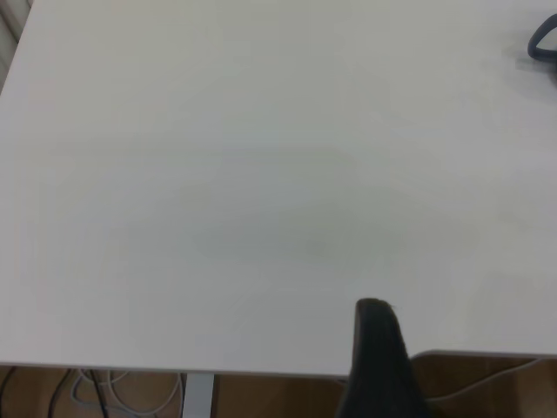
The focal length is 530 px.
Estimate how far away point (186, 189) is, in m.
0.52
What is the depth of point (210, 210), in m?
0.51
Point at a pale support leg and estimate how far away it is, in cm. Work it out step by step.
Position in the image: (197, 397)
Endpoints: (186, 394), (212, 397)
Apparent span = √((212 − 186)² + (397 − 394)²) = 26 px
Actual span ≈ 6.0 cm
Distance = focal length × actual span ÷ apparent span = 530 × 6.0 ÷ 26 = 122.3 cm
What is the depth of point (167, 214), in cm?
51.3
